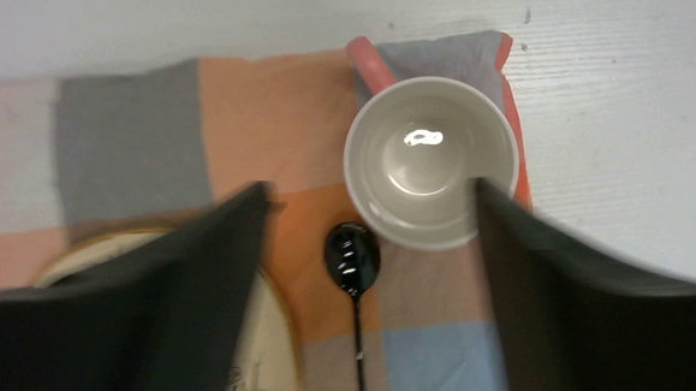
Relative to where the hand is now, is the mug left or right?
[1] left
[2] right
2

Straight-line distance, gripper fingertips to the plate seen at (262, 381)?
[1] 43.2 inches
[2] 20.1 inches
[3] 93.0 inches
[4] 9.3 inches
4

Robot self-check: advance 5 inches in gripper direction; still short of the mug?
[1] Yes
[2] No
2

